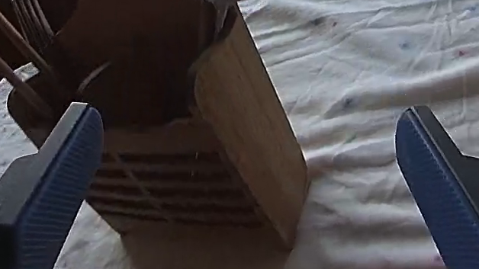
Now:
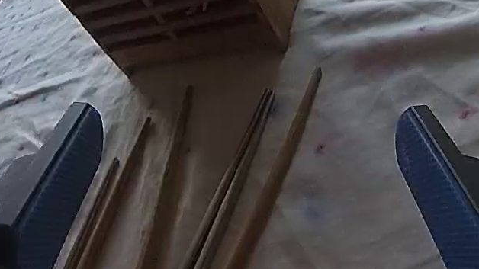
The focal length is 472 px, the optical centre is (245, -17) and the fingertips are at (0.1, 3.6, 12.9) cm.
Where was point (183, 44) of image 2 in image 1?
[181, 227]
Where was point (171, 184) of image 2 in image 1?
out of view
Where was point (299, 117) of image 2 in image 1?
out of view
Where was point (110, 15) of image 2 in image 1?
[103, 190]
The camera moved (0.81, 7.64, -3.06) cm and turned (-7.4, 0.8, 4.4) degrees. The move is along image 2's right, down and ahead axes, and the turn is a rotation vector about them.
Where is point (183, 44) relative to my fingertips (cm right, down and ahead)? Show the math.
In image 1: (181, 227)
Lens distortion: too large to triangulate
Depth by eye ≈ 30.0 cm
Right of the camera = (x - centre x) · depth / focal length = (183 - 245) · 30.0 / 472 = -3.9 cm
Down from the camera = (y - centre y) · depth / focal length = (44 - (-17)) · 30.0 / 472 = 3.9 cm
From the fingertips = (right, down, depth) - fingertips = (-3.9, 3.9, 30.0) - (0.1, 3.6, 12.9) = (-4.0, 0.3, 17.1) cm
Between the fingers? no
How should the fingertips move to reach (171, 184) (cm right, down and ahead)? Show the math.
In image 1: out of view, so can't triangulate
Depth by eye ≈ 23.2 cm
Right of the camera ≈ -3.9 cm
Down from the camera ≈ 10.7 cm
From the fingertips = (right, down, depth) - fingertips = (-3.9, 10.7, 23.2) - (0.1, 3.6, 12.9) = (-4.0, 7.1, 10.3) cm
Between the fingers? no
